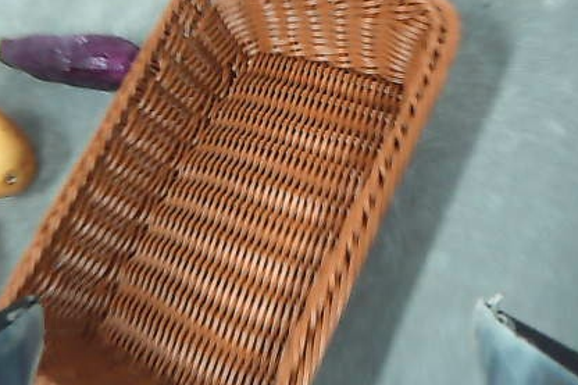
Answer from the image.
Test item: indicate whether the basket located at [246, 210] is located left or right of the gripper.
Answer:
Left.
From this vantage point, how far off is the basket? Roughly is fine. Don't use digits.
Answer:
Thirty-nine centimetres.
